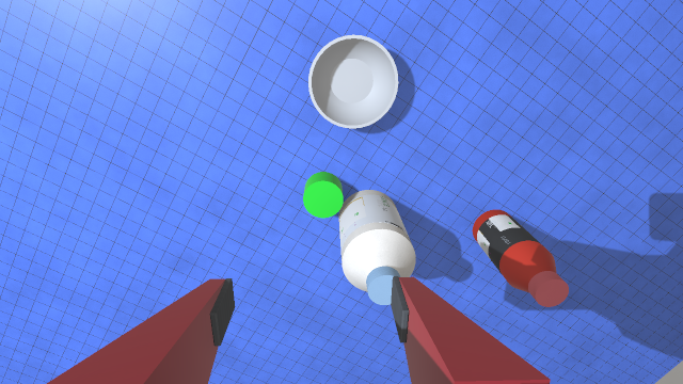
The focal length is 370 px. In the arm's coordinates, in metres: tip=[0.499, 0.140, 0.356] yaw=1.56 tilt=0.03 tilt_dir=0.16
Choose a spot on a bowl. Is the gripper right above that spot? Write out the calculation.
Bowl: pixel (353, 81)
Spot straight below the gripper: (322, 133)
Offset right in the picture ~ 0.033 m
Offset up in the picture ~ 0.054 m
Picture right, in the arm's axes = (cos(yaw), sin(yaw)) = (cos(1.56), sin(1.56)) = (0.011, 1.000)
Picture up, in the arm's axes = (-sin(yaw), cos(yaw)) = (-1.000, 0.011)
Move = offset right * picture right + offset up * picture up = 0.033 * (0.011, 1.000) + 0.054 * (-1.000, 0.011) = (-0.054, 0.034) m
New position = tip + move = (0.499, 0.140) + (-0.054, 0.034) = (0.445, 0.174) m
Distance to move = sqrt((-0.054)**2 + 0.034**2) = 0.064 m
Lined up (within 0.02 m)? 0.064 >= 0.02, so no
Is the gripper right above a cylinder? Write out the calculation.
Cylinder: pixel (322, 194)
Spot straight below the gripper: (322, 133)
Offset right in the picture ~ 0.001 m
Offset up in the picture ~ -0.059 m
Picture right, in the arm's axes = (cos(yaw), sin(yaw)) = (cos(1.56), sin(1.56)) = (0.011, 1.000)
Picture up, in the arm's axes = (-sin(yaw), cos(yaw)) = (-1.000, 0.011)
Move = offset right * picture right + offset up * picture up = 0.001 * (0.011, 1.000) + (-0.059) * (-1.000, 0.011) = (0.059, 0.000) m
New position = tip + move = (0.499, 0.140) + (0.059, 0.000) = (0.558, 0.140) m
Distance to move = sqrt(0.059**2 + 0.000**2) = 0.059 m
Lined up (within 0.02 m)? 0.059 >= 0.02, so no
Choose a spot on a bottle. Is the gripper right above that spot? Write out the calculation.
Bottle: pixel (374, 244)
Spot straight below the gripper: (322, 133)
Offset right in the picture ~ 0.047 m
Offset up in the picture ~ -0.074 m
Picture right, in the arm's axes = (cos(yaw), sin(yaw)) = (cos(1.56), sin(1.56)) = (0.011, 1.000)
Picture up, in the arm's axes = (-sin(yaw), cos(yaw)) = (-1.000, 0.011)
Move = offset right * picture right + offset up * picture up = 0.047 * (0.011, 1.000) + (-0.074) * (-1.000, 0.011) = (0.075, 0.046) m
New position = tip + move = (0.499, 0.140) + (0.075, 0.046) = (0.574, 0.186) m
Distance to move = sqrt(0.075**2 + 0.046**2) = 0.088 m
Lined up (within 0.02 m)? 0.088 >= 0.02, so no
